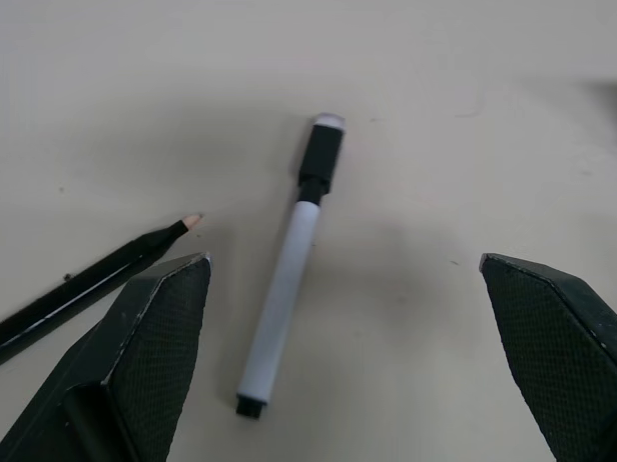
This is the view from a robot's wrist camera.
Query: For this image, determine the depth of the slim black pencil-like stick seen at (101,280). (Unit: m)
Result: 0.139 m.
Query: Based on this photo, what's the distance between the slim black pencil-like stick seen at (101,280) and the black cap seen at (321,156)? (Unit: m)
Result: 0.093 m.
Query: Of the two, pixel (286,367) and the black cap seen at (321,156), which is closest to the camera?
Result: Pixel (286,367).
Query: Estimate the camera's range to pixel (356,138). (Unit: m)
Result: 0.166 m.
